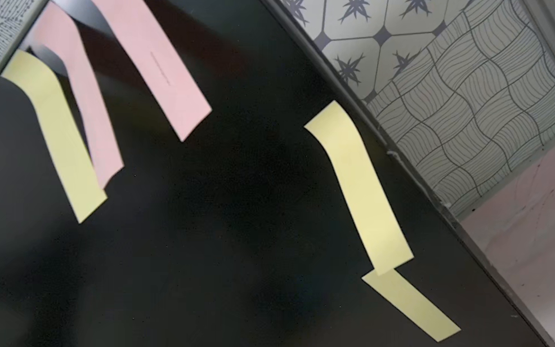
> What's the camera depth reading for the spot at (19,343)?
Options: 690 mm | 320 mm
320 mm
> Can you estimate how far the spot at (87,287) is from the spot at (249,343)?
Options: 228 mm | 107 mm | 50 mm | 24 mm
107 mm
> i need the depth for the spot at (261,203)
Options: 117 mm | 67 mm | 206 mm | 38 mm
206 mm
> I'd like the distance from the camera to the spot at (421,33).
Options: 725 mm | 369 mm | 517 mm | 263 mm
517 mm
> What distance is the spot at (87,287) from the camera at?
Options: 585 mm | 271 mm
271 mm
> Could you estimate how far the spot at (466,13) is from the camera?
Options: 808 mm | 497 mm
497 mm
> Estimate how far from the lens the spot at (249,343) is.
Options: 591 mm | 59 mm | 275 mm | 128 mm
275 mm
